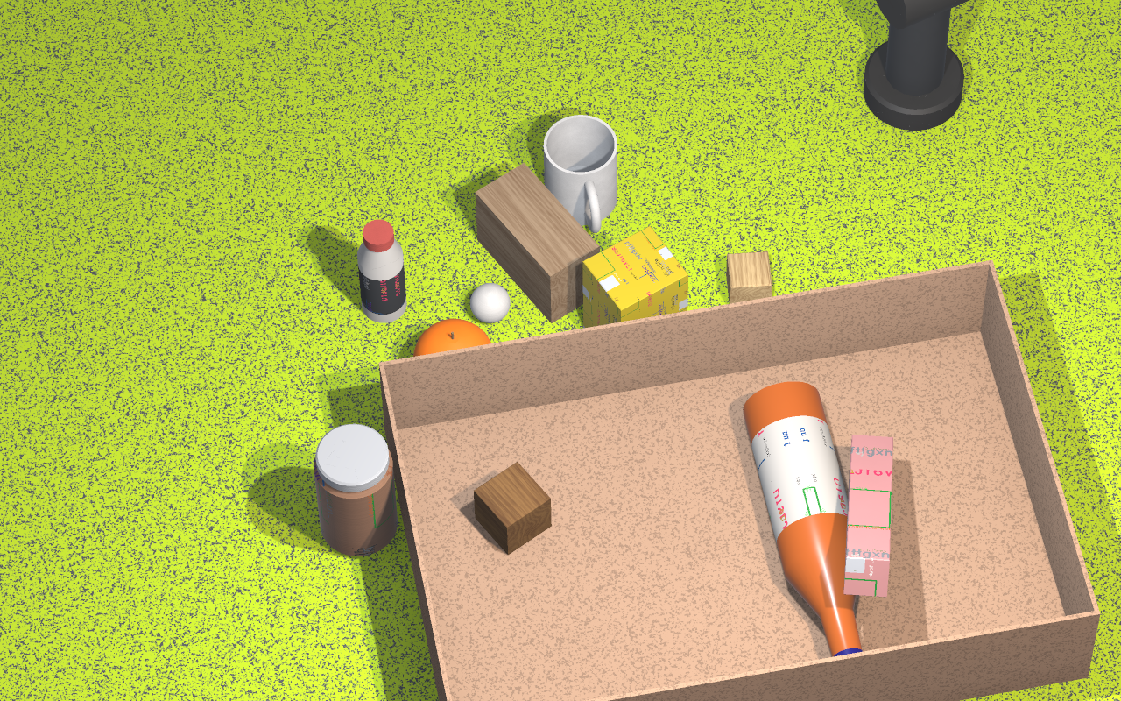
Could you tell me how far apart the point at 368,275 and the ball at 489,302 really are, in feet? 0.4 ft or so.
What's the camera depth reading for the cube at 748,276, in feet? Estimated at 13.5 ft.
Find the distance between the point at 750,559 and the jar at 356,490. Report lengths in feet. 1.3 ft or so.
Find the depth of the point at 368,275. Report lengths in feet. 13.3 ft.
